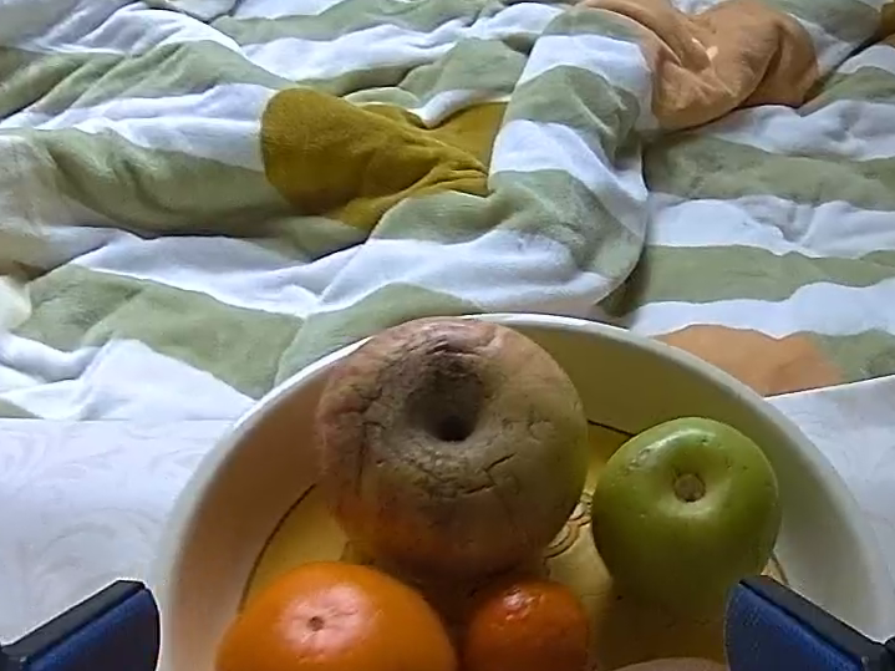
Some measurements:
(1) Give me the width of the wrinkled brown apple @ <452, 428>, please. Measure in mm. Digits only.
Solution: 68
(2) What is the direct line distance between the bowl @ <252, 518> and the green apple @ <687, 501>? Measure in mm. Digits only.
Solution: 121
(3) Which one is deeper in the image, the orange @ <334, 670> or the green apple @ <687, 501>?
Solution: green apple
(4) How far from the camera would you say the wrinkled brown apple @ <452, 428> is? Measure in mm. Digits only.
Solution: 234
